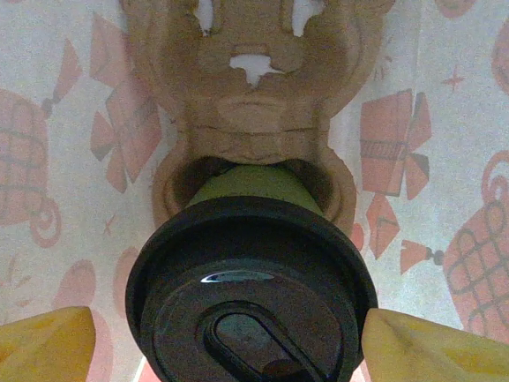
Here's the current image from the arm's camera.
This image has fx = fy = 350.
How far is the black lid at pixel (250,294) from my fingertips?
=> 0.5 inches.
